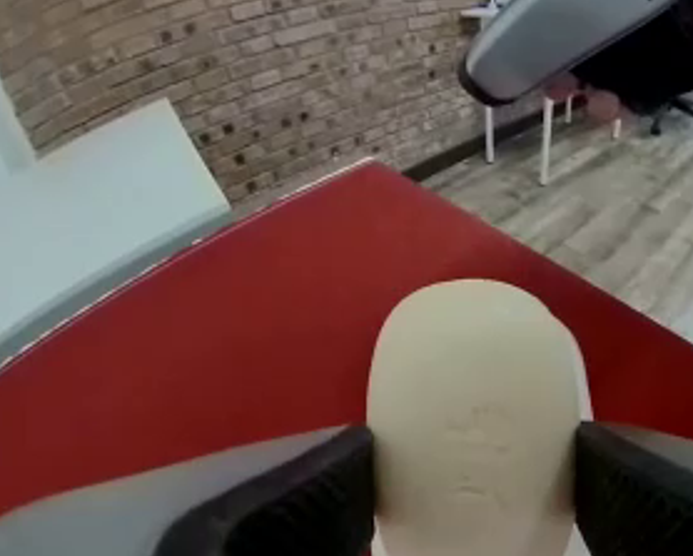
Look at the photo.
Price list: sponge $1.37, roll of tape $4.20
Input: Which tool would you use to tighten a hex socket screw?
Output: An Allen key
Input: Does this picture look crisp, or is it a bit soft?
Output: It looks a bit soft, with fine details smeared.
Input: Which object has the greater depth, the red table at pixel (198, 357) or pixel (425, 464)?
Output: red table at pixel (198, 357)
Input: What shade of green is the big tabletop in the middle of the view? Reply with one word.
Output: Red
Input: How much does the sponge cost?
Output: $1.37
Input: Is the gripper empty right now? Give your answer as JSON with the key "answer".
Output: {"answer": "no"}
